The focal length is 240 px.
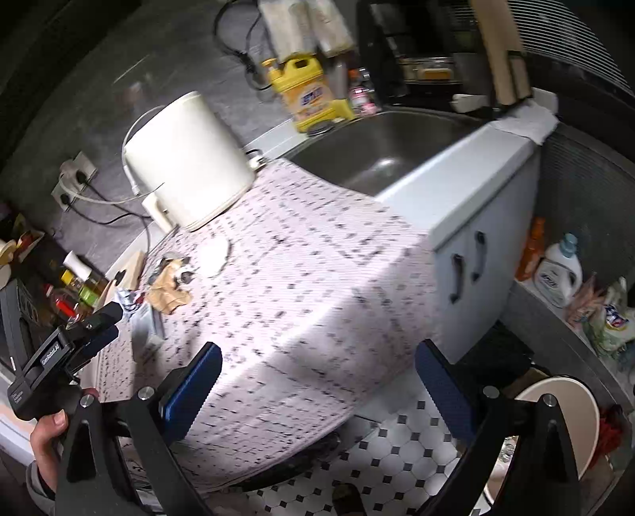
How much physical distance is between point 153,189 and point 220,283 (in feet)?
0.907

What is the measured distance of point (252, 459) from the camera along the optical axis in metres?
0.336

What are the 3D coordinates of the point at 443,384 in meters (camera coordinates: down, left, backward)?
(0.045, -0.050, -0.080)

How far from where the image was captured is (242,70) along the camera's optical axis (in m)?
0.476

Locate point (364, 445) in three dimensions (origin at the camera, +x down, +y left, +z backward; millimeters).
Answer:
(745, -202, -844)

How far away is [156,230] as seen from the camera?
608mm

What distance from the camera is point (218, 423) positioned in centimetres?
24.6

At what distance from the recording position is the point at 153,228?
0.603 m

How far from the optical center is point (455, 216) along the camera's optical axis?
23.8 centimetres

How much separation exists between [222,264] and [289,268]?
123mm

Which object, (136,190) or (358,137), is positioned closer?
(136,190)

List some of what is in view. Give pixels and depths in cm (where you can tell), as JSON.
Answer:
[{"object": "tiled floor", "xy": [397, 457], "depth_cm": 75.3}, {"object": "sink", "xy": [381, 159], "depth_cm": 59.4}, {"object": "white bin", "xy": [582, 423]}, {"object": "brown paper", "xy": [169, 292], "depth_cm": 32.8}]

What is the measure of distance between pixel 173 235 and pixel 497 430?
68.7 cm

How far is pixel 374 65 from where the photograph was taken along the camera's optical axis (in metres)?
0.447

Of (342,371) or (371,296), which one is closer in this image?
(371,296)

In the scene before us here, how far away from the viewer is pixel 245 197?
461 mm

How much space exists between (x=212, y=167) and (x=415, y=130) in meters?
0.457
